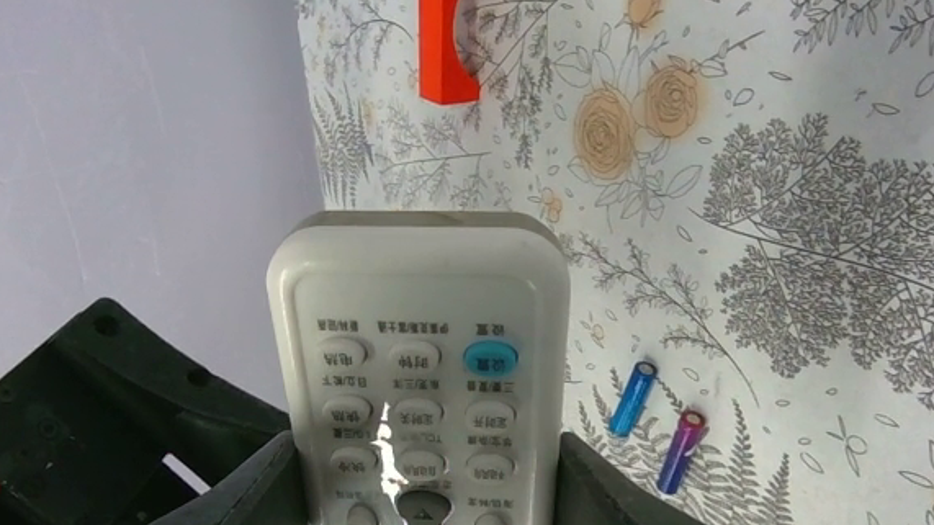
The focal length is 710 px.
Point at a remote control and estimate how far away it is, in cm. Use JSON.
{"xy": [419, 300], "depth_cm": 11.0}
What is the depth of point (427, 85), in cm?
37.9
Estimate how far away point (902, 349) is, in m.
0.217
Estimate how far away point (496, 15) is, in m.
0.350
